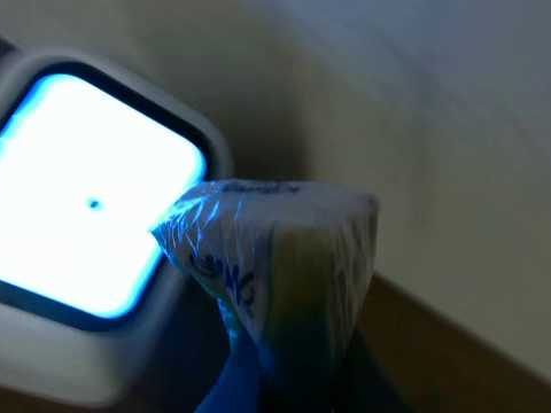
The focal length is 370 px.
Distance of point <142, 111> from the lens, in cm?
about 15.0 centimeters

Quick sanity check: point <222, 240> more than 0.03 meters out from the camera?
yes

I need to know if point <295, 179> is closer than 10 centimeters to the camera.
no

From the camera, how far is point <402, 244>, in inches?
about 10.1 inches

